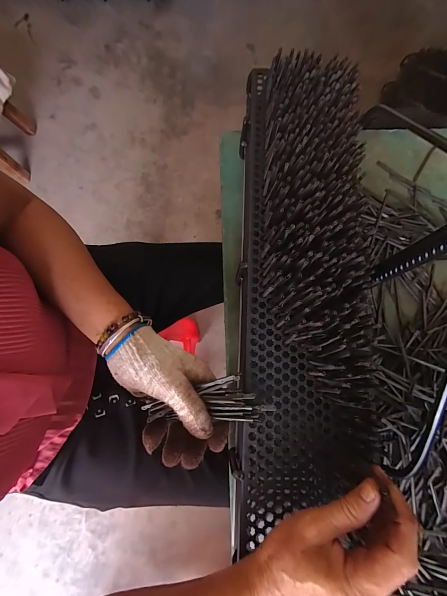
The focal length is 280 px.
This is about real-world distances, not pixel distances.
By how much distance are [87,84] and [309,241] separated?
1548 millimetres

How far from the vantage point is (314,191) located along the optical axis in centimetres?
30.8

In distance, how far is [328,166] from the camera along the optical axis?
0.32 meters

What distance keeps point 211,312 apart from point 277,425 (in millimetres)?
741

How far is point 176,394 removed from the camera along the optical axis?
0.814 ft

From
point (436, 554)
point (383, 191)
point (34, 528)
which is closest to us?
point (436, 554)

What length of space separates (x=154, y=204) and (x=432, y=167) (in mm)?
927

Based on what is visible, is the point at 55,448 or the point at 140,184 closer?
the point at 55,448

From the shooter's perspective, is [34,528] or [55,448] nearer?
[55,448]

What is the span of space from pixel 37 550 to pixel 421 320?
1.21m

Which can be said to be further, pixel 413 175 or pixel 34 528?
pixel 34 528

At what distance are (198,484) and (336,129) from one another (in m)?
0.51

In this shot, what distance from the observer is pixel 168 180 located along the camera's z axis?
114.8 centimetres

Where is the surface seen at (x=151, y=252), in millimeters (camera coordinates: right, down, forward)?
(-132, -84, 505)

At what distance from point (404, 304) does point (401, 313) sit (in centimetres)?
1.6

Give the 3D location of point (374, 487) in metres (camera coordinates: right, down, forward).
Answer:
(0.111, 0.139, 0.203)

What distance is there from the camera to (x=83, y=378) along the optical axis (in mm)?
366

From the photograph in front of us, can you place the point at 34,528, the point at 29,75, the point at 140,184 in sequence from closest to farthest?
the point at 34,528, the point at 140,184, the point at 29,75

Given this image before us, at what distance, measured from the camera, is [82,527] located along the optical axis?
0.87 meters

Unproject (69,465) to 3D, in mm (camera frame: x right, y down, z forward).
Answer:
(-207, 225, 374)

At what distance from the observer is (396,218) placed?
0.42 metres

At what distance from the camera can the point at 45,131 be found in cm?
126.3

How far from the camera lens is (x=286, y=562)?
0.656ft
